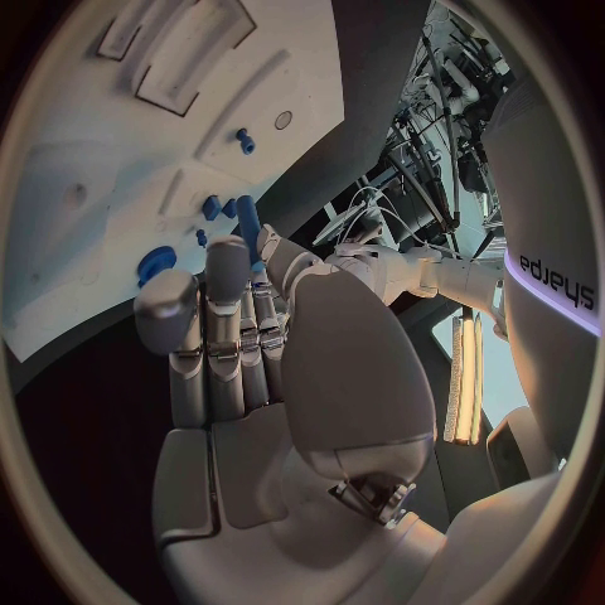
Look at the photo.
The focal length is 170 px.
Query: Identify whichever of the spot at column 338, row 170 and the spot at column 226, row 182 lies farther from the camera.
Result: the spot at column 338, row 170
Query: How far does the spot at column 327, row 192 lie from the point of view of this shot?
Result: roughly 514 millimetres
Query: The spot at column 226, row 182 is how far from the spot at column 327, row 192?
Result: roughly 416 millimetres
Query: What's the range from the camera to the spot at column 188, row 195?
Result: roughly 153 millimetres
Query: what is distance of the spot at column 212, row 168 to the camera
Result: roughly 150 millimetres
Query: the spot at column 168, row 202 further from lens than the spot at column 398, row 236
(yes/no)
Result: no
